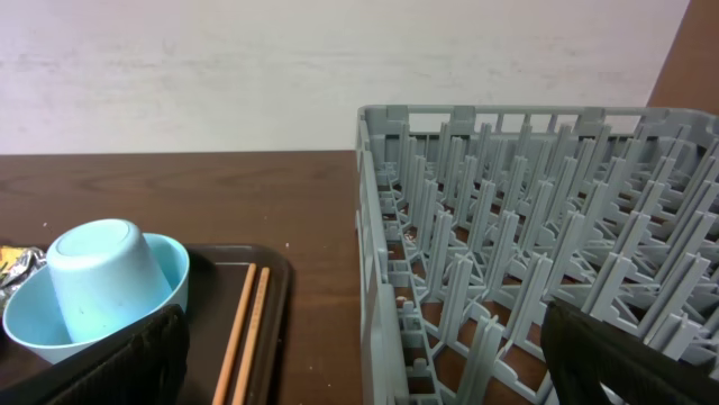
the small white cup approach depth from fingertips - 13 centimetres
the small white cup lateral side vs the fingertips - left
